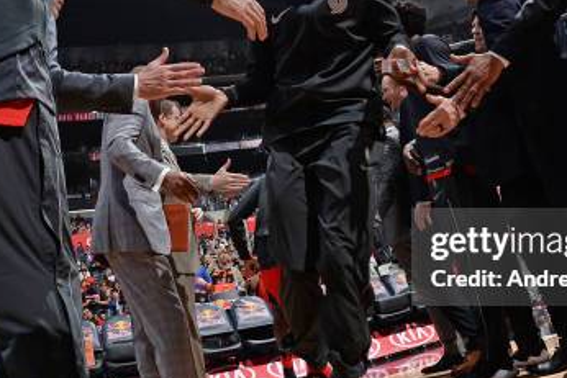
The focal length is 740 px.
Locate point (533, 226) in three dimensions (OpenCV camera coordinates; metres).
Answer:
(1.25, 0.19, 3.64)

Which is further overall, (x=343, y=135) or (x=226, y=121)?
(x=226, y=121)

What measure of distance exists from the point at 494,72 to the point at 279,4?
3.71 ft

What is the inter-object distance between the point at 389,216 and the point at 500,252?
3.90 feet

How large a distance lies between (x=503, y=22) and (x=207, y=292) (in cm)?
925

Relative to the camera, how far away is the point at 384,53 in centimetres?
298

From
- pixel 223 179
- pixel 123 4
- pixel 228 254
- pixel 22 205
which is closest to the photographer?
pixel 22 205

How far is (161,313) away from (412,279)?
2133 mm

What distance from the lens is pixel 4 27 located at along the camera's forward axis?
1480mm

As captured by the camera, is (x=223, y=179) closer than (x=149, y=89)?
No

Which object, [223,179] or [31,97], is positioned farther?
[223,179]

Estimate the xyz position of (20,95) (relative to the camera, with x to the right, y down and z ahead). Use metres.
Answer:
(-0.52, -0.18, 1.46)

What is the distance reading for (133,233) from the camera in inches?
140

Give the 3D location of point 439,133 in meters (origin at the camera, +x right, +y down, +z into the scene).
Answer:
(0.52, -0.18, 2.40)

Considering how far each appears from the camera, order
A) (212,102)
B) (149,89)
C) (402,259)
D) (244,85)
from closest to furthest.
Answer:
(149,89)
(212,102)
(244,85)
(402,259)

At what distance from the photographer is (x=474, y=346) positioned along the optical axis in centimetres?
420

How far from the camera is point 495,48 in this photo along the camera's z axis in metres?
2.48

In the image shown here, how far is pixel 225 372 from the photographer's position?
7.64 meters

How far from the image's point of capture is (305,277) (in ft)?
9.64

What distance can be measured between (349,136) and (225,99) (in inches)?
19.1

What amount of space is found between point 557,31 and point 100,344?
5.99 metres

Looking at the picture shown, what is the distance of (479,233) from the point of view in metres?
4.03

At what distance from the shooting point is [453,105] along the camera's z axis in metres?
2.31
